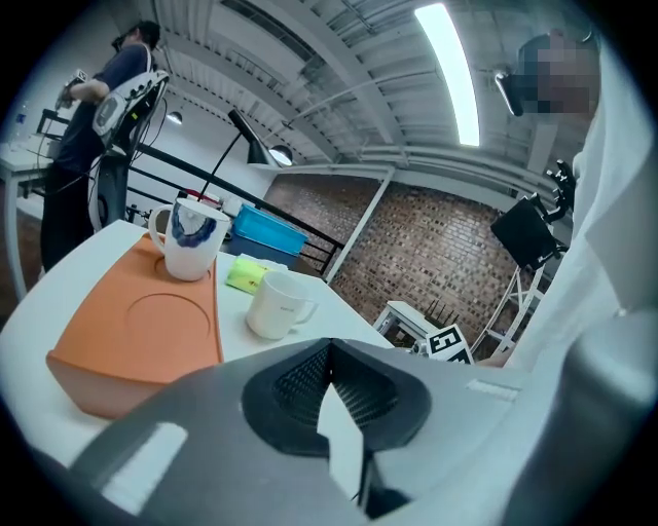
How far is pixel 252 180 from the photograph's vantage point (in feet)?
14.777

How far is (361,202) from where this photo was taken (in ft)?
9.070

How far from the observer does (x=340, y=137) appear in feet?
9.123

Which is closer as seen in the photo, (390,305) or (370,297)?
(390,305)

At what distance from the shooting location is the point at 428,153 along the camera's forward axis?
5.788 feet

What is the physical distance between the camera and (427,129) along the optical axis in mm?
1579

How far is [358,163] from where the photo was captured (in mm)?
3027

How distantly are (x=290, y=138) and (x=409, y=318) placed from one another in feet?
16.111

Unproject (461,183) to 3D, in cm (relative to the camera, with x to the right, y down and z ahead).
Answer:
(187.4, -113.0, 169.0)

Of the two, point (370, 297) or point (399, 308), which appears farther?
point (370, 297)

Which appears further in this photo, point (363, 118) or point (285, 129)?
point (285, 129)

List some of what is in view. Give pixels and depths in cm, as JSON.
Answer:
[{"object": "patterned cup", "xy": [191, 237], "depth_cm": 14.1}]

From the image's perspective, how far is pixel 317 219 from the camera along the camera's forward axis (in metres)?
3.404

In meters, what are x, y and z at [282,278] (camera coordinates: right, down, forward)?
(-0.090, 0.031, 0.288)

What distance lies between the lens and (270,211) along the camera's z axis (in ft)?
5.561

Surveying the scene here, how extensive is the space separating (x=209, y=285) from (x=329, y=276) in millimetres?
2467

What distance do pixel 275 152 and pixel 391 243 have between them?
266.6cm

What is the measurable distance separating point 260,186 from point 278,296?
18.701 ft
